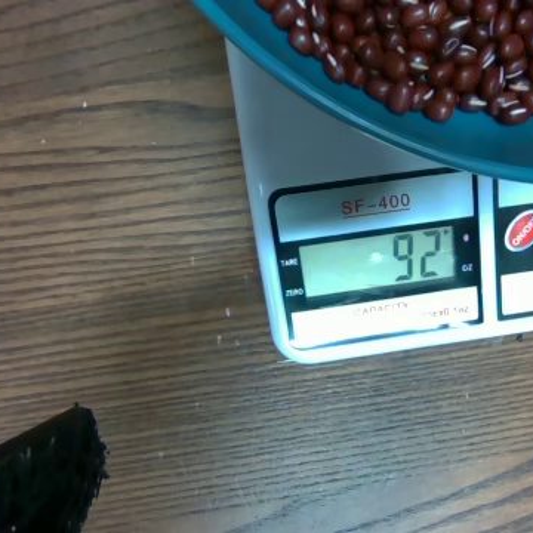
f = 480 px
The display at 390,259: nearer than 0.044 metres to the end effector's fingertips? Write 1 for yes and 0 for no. 0
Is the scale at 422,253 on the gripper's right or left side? right
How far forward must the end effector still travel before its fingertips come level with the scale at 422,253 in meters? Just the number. 0.078
